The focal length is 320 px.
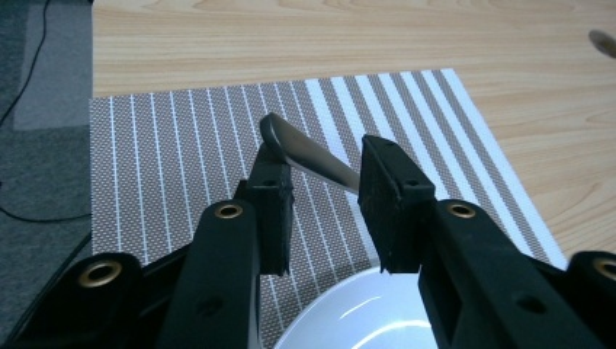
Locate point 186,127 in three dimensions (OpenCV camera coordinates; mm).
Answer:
(-83, -33, 215)

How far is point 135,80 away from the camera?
22.3 centimetres

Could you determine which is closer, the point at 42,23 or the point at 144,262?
the point at 144,262

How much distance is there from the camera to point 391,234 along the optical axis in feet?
0.279

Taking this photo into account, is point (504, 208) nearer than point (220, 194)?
No

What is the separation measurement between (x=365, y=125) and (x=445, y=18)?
188mm

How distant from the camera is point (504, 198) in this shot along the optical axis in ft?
0.801

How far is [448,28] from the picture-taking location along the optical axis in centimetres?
32.9

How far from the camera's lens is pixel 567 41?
0.368m

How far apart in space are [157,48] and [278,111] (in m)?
0.104

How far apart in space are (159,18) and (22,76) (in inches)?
39.43

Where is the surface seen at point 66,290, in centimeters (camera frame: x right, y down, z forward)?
(-4.4, 2.1, 5.7)

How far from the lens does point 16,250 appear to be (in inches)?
28.48

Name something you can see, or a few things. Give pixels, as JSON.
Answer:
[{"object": "shiny handle", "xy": [308, 156]}]

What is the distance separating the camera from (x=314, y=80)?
0.257 m

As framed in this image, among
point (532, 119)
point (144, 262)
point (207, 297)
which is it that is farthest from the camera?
point (532, 119)

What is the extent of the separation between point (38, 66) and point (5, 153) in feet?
1.014

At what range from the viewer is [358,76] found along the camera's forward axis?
0.269m
